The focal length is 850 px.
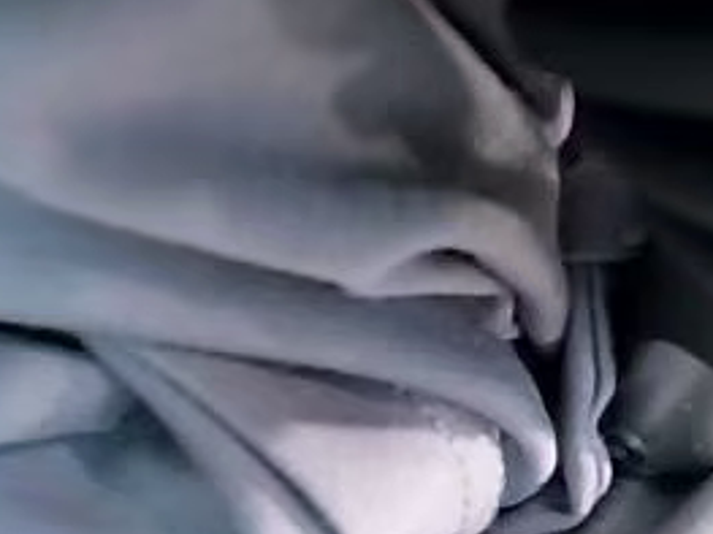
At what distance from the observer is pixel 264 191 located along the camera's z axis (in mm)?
86

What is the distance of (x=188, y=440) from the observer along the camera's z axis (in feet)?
0.263

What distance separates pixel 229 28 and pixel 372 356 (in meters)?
0.033

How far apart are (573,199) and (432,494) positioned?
0.039 m

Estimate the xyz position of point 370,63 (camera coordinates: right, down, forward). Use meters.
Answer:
(0.002, -0.019, 0.090)

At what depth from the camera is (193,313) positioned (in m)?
0.081

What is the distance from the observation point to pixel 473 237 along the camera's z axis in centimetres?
9.3

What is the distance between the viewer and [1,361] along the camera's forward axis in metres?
0.077

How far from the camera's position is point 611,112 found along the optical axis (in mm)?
82

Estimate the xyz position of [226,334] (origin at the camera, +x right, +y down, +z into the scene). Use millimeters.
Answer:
(-12, 7, 83)

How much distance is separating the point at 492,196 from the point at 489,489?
3.3cm

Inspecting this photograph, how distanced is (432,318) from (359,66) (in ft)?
0.086

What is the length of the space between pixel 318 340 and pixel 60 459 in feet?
0.089

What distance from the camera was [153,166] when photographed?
0.268 ft

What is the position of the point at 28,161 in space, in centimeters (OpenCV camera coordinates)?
(-2.7, -0.8, 7.6)

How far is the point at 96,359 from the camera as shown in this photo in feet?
0.267

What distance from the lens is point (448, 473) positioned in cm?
8.9
